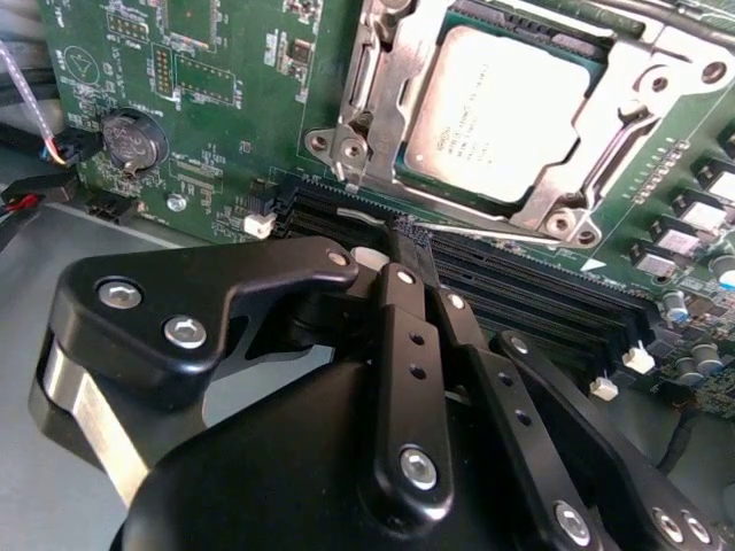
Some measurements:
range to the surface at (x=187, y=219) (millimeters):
188
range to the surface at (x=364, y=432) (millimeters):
72
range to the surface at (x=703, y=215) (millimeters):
130
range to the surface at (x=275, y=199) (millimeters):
156
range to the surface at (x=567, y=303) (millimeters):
169
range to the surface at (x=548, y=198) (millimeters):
138
